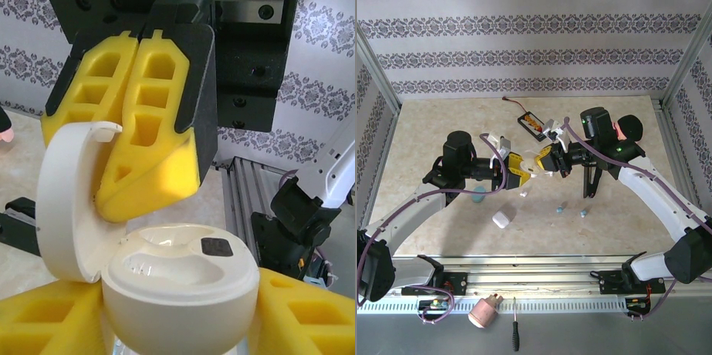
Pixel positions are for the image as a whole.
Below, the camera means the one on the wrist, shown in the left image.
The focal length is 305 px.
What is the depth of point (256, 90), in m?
0.140
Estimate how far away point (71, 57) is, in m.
0.113
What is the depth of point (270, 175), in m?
0.750
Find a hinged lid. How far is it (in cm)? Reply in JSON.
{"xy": [68, 208], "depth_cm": 6.4}
